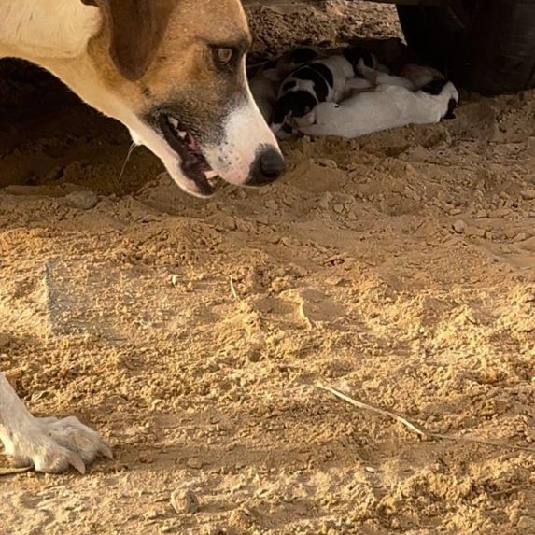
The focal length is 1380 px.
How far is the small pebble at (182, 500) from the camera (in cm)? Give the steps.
Edges: (169, 500), (198, 500)
Physical span ≈ 6.1 cm
Span in the image = 198 − 169 = 29 px
Depth = focal length × physical span ÷ span in the image = 1380 × 6.1 ÷ 29 = 290.3 cm
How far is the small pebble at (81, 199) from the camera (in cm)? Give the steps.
Edges: (64, 200), (99, 200)
Physical span ≈ 10.9 cm
Span in the image = 99 − 64 = 35 px
Depth = focal length × physical span ÷ span in the image = 1380 × 10.9 ÷ 35 = 429.8 cm
